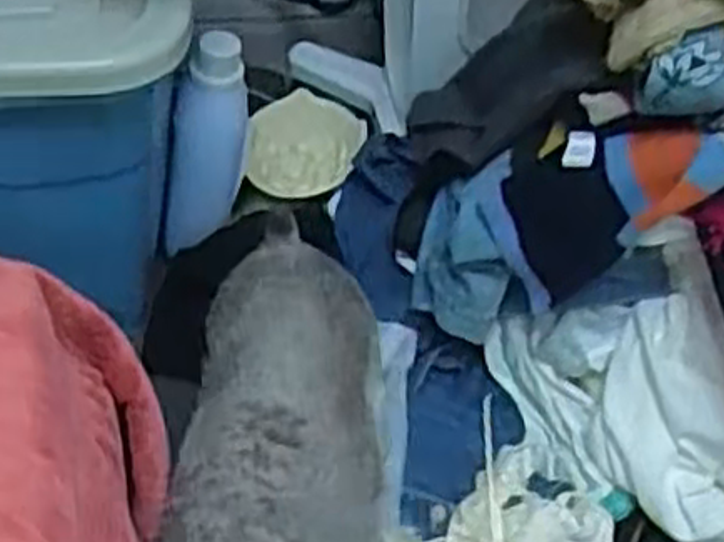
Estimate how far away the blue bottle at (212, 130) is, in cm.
122.5
